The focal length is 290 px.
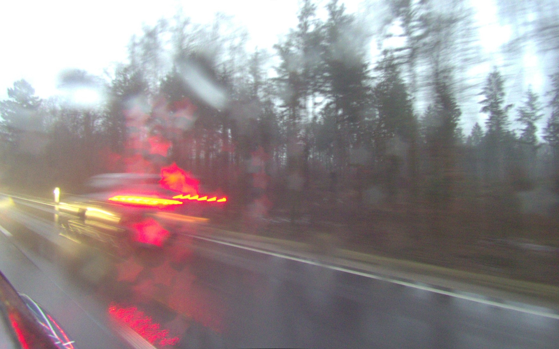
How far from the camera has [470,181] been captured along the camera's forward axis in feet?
45.2

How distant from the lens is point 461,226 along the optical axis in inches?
343

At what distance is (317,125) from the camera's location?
17.6m

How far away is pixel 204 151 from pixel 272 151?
10.8 meters

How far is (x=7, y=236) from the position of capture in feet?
26.3

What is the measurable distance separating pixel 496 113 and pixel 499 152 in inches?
89.5

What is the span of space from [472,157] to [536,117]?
24.8 feet

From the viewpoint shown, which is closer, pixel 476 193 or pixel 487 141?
pixel 476 193

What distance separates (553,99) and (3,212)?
1013 inches

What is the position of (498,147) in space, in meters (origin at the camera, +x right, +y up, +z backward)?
(13.25, 1.49, -17.21)

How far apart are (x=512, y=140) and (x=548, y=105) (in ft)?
11.3

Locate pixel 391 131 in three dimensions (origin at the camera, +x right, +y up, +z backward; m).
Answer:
(5.31, 1.87, -13.23)

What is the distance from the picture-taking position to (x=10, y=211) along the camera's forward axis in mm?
15115

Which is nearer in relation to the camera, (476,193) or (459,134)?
(459,134)

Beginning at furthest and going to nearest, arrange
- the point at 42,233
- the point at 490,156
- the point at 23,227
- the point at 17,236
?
the point at 490,156
the point at 23,227
the point at 42,233
the point at 17,236

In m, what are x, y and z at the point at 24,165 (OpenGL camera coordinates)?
(-52.04, 1.56, -60.28)

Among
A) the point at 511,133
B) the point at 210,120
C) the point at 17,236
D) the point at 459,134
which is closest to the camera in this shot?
the point at 17,236

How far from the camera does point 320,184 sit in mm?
22925

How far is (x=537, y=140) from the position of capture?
20.7 meters

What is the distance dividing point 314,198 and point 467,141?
817 cm

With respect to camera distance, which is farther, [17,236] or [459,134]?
[459,134]

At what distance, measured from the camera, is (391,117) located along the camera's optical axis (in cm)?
1212

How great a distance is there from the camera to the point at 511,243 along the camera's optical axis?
51.3 ft
